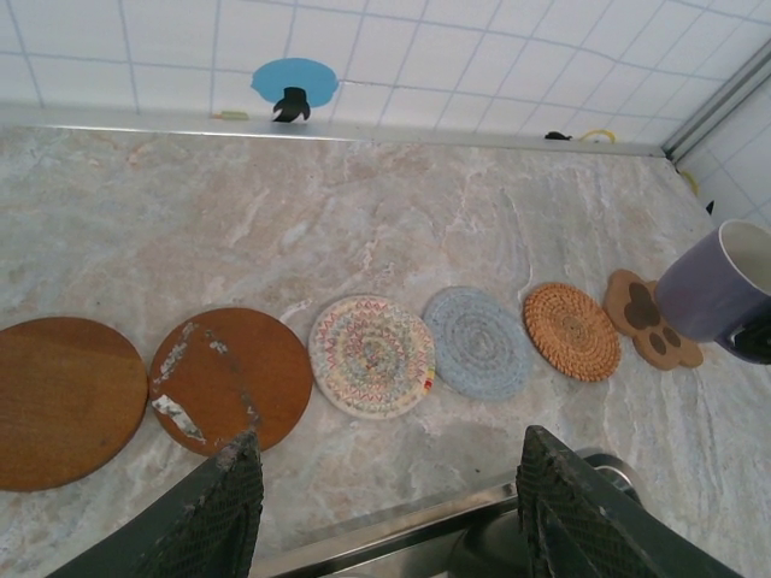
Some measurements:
Is it true that the plain brown wooden coaster at (x=74, y=376) is anywhere but the left half of the image?
A) no
B) yes
A

To slide the orange wicker coaster at (x=569, y=325) away from the centre of the photo, which side of it should you push on, left or right?
A) left
B) right
A

To lose sight of the plain brown wooden coaster at (x=74, y=376) as quickly as possible by panning, which way should the camera go, left or right?
A) right
B) left
A

